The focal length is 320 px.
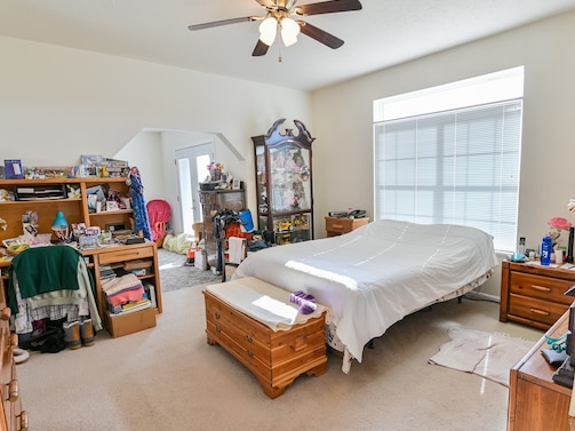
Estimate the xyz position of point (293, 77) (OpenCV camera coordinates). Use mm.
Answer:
(82, -1893, 4417)

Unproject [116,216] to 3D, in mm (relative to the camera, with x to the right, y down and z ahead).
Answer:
(-1951, 13, 3718)

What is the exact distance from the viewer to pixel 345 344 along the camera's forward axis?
2.12 metres

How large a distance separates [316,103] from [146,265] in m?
3.55

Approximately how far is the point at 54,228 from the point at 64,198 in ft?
1.02

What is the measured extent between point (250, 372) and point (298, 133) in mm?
3385

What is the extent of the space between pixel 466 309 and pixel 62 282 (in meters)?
3.84

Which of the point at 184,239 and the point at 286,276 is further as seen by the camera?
the point at 184,239

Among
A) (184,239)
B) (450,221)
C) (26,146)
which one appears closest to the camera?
(26,146)

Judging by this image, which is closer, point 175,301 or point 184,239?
point 175,301

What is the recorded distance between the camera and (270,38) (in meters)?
2.27

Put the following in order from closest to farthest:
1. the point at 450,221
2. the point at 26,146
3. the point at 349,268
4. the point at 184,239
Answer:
1. the point at 349,268
2. the point at 26,146
3. the point at 450,221
4. the point at 184,239

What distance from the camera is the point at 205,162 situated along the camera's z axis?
19.9ft

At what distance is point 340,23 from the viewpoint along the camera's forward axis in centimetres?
286

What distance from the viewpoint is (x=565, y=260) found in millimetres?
2886

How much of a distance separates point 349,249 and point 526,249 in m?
1.77

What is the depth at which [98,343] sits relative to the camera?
2947 mm

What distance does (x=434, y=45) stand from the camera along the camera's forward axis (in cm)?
344

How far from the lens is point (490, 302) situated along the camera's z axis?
3.50 metres

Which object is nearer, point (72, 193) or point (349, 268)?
point (349, 268)

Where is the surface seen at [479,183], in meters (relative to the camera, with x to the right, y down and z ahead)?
(2.16, -0.36, 3.57)

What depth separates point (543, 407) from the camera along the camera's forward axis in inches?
37.6

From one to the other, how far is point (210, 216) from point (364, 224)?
7.31 feet
